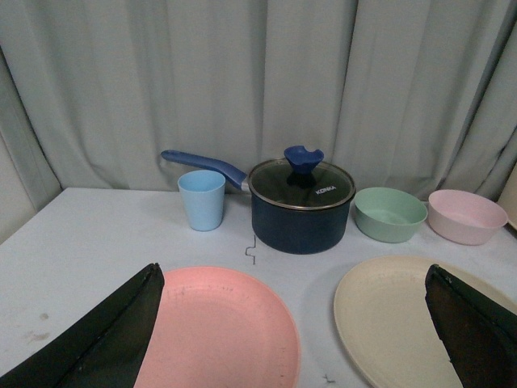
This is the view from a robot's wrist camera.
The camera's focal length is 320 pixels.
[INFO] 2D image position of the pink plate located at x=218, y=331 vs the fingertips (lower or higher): lower
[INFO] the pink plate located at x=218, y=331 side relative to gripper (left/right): left
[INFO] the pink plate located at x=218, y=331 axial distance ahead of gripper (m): 0.170
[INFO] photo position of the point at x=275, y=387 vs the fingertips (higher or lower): lower
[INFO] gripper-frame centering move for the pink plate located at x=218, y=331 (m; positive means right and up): -0.055, -0.251
